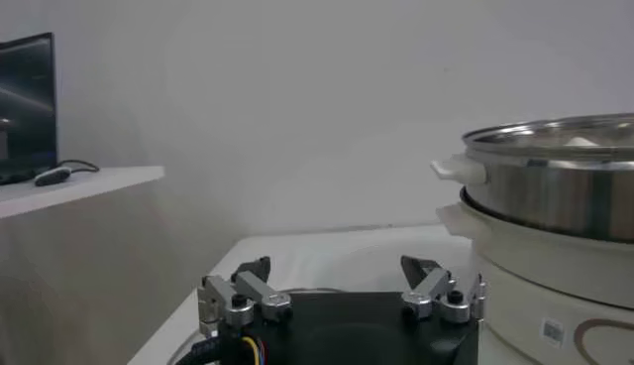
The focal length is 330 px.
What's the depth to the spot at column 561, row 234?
26.3 cm.
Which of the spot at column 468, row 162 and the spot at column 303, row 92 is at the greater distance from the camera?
The spot at column 303, row 92.
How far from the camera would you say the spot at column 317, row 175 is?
74.6 cm.
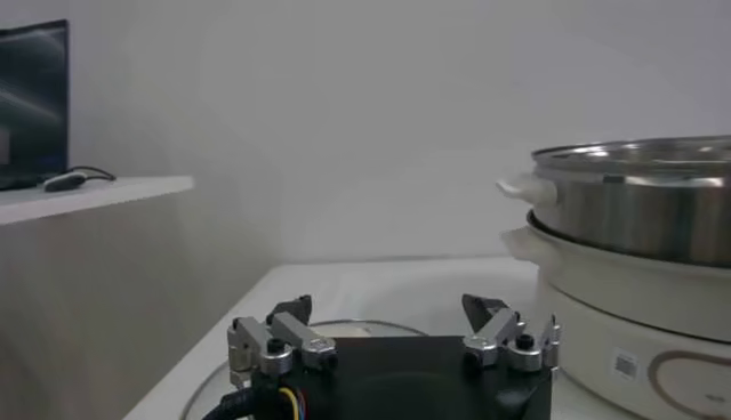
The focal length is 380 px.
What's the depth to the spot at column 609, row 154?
47.2 cm.
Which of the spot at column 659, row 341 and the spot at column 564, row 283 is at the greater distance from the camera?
The spot at column 564, row 283.
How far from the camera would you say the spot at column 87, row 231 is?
85.6 cm.
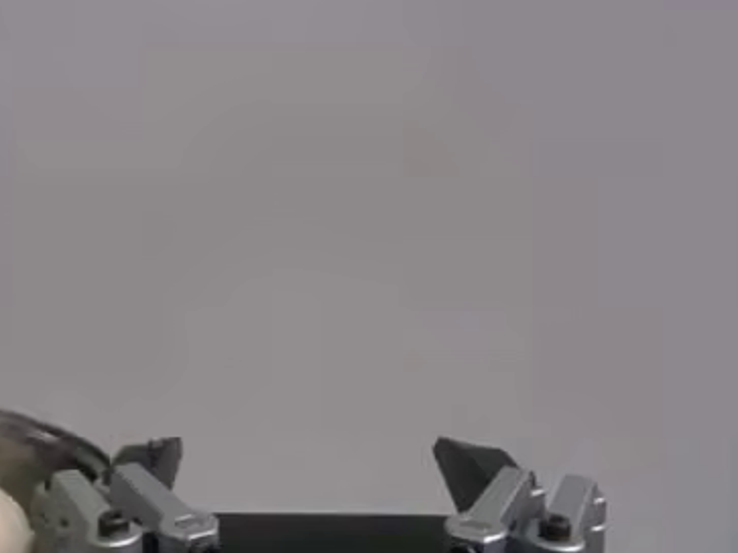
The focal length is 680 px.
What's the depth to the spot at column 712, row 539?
56.5 cm.
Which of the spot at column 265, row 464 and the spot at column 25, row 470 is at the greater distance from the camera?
The spot at column 265, row 464.
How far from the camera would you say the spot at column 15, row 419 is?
42.5 cm.
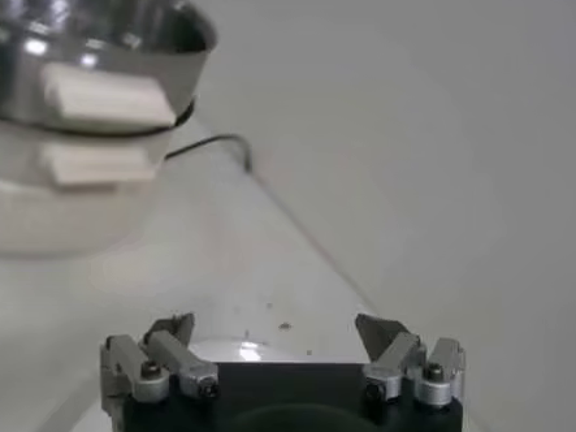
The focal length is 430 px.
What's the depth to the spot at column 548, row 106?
44.2 cm.
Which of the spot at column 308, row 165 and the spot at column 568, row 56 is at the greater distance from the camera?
The spot at column 308, row 165.
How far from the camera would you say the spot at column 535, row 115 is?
45.1 cm.
